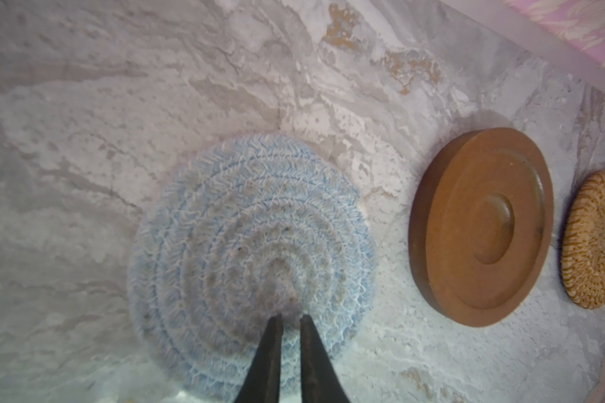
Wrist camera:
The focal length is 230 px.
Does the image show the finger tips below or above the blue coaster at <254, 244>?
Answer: Below.
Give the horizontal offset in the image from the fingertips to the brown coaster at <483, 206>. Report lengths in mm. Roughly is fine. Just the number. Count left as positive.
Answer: -115
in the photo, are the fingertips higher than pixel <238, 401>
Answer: Yep.
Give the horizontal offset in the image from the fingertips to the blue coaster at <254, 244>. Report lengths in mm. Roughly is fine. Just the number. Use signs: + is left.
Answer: +14
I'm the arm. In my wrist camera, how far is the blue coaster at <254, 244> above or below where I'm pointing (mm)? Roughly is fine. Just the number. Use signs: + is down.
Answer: -30
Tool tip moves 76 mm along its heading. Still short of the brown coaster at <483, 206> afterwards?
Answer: Nope.
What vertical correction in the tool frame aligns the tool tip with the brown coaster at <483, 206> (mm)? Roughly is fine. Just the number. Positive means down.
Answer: -24
